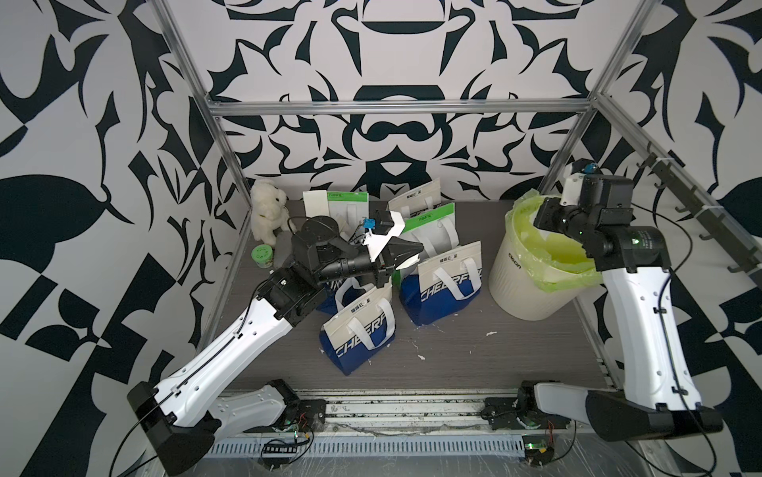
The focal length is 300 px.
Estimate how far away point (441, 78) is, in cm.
91.0
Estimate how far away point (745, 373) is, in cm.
56.0
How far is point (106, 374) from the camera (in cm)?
60.1
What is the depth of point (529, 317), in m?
0.92
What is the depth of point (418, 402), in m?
0.78
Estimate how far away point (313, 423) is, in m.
0.74
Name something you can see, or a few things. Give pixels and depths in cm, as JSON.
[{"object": "green round lid jar", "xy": [262, 256], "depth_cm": 100.8}, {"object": "white plush bear toy", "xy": [270, 212], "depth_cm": 97.5}]
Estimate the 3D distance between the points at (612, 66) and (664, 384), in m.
0.88
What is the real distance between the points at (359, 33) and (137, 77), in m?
0.55
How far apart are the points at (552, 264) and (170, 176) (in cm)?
98.7
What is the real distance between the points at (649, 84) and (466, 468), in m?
1.04
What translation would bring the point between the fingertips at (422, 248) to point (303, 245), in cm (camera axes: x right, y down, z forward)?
-19.1, -1.1, -12.9
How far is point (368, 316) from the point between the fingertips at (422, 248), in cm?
23.9
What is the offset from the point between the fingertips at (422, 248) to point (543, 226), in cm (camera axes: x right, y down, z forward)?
24.8, -4.1, 3.8
